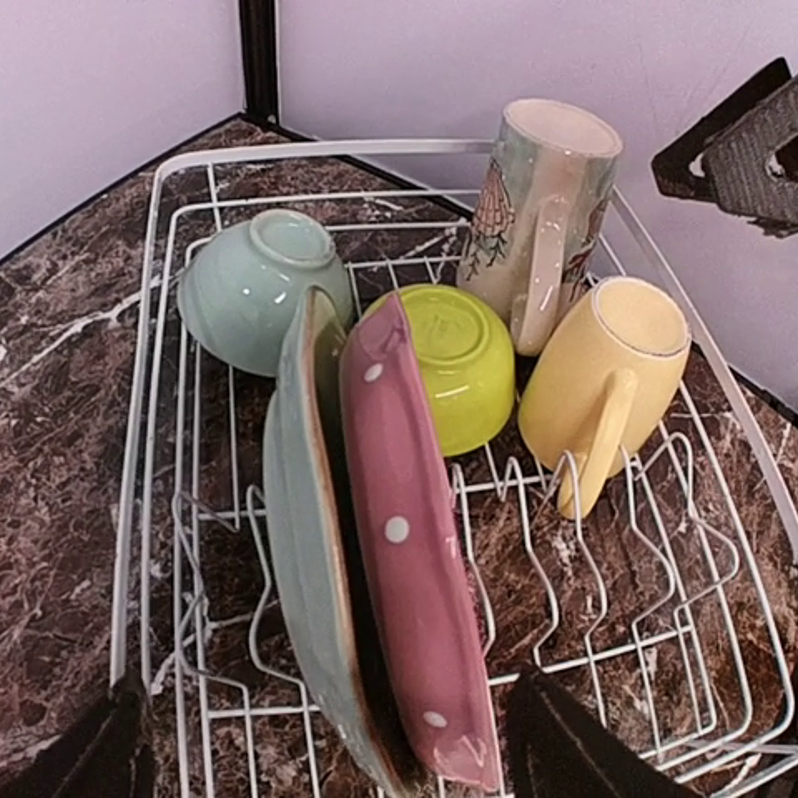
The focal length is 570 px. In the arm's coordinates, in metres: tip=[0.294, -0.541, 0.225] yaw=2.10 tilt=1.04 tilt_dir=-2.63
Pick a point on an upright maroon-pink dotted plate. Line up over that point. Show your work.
Upright maroon-pink dotted plate: at (408, 549)
Going straight down, the gripper lands at: (323, 737)
Gap right in the image ≈ 0.020 m
Gap up in the image ≈ 0.039 m
Image right, in the arm's axes = (cos(yaw), sin(yaw)) = (cos(2.10), sin(2.10)) = (-0.505, 0.863)
Image up, in the arm's axes = (-sin(yaw), cos(yaw)) = (-0.863, -0.505)
Move = gap right · image right + gap up · image up = 0.020 · (-0.505, 0.863) + 0.039 · (-0.863, -0.505) = (-0.044, -0.002) m
Goal = tip + move = (0.294, -0.541) + (-0.044, -0.002) = (0.250, -0.543) m
Length of the move = √((-0.044)² + (-0.002)²) = 0.044 m
Lined up to begin with (within 0.02 m)? 0.044 ≥ 0.02, so no
